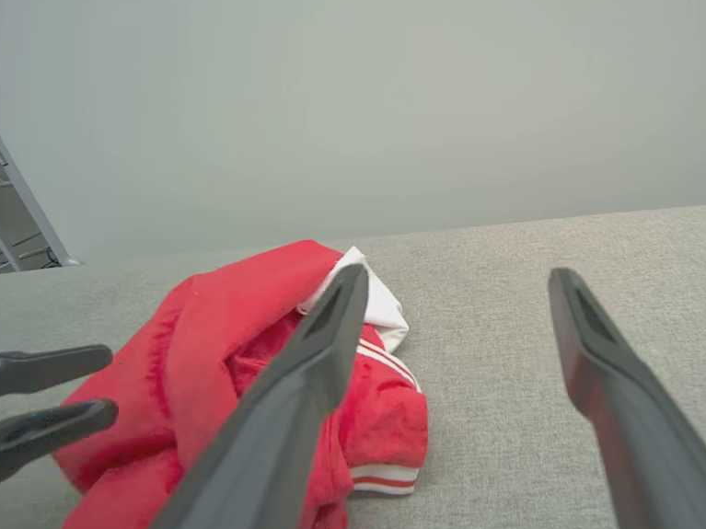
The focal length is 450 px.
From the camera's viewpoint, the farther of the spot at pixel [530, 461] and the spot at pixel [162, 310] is the spot at pixel [162, 310].
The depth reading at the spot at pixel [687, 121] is 517 millimetres.
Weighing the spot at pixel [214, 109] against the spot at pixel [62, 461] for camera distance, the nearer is the spot at pixel [62, 461].
